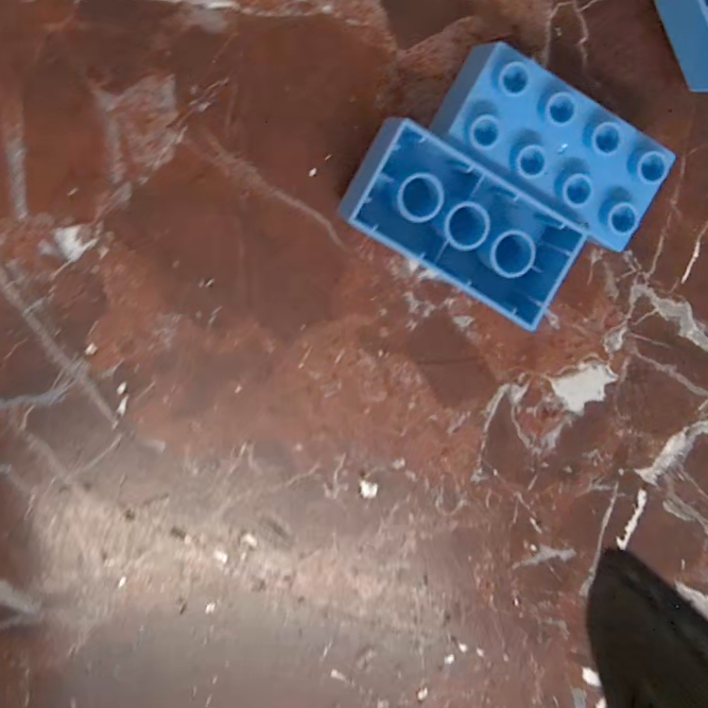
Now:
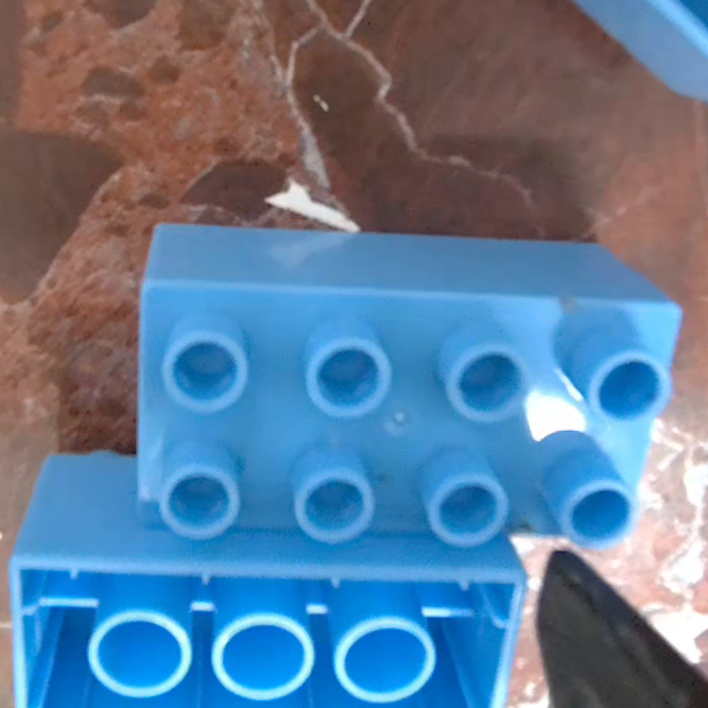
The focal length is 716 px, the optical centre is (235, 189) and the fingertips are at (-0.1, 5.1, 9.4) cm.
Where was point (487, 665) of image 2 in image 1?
[555, 272]
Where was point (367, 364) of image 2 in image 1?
[570, 108]
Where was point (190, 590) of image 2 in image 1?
[455, 175]
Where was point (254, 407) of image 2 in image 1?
[523, 104]
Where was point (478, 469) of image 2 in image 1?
[588, 174]
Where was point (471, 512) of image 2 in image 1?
[579, 192]
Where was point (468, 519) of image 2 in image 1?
[577, 195]
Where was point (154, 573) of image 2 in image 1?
[450, 157]
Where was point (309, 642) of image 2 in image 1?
[488, 228]
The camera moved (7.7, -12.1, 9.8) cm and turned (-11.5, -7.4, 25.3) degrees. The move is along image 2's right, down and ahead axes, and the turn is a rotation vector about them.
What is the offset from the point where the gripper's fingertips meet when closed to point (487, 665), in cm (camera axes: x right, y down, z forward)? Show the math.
Same point in image 1: (555, 272)
Lens distortion: small
With the camera's turn undone = (555, 272) rotated by (11.5, 7.4, -25.3) degrees = (650, -46)
Shift in y = -46 − 665 = -711 px
Pixels from centre = -46 − 189 = -235 px
Depth = (focal length × move down − pixels from centre × move ahead) / shift = (716 × (-12.1) − (-235) × 9.8) / (-711) = (-8663.6 − (-2303)) / (-711) = -6360.6 / (-711) = 8.9 cm
Right of the camera ≈ 3.2 cm
Down from the camera ≈ 5.6 cm
Offset = (right, down, depth) − fingertips = (3.2, 5.6, 8.9) − (-0.1, 5.1, 9.4) = (3.3, 0.5, -0.5) cm
Between the fingers? maybe
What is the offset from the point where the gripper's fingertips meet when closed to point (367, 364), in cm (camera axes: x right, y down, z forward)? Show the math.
Same point in image 1: (570, 108)
Lens distortion: small
With the camera's turn undone = (570, 108) rotated by (11.5, 7.4, -25.3) degrees = (604, -230)
Shift in y = -230 − 364 = -594 px
Pixels from centre = -230 − 189 = -419 px
Depth = (focal length × move down − pixels from centre × move ahead) / shift = (716 × (-12.1) − (-419) × 9.8) / (-594) = (-8663.6 − (-4106.2)) / (-594) = -4557.4 / (-594) = 7.7 cm
Right of the camera ≈ 1.4 cm
Down from the camera ≈ 1.7 cm
Offset = (right, down, depth) − fingertips = (1.4, 1.7, 7.7) − (-0.1, 5.1, 9.4) = (1.5, -3.4, -1.7) cm
Between the fingers? no
